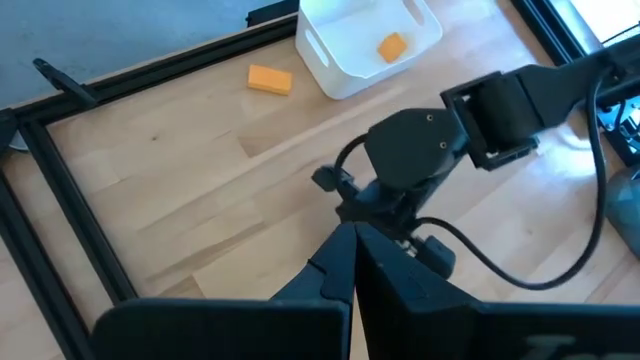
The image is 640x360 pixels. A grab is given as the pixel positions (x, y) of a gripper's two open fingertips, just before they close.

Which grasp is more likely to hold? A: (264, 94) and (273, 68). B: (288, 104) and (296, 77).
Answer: A

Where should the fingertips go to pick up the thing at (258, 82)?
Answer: [[263, 96], [267, 65]]

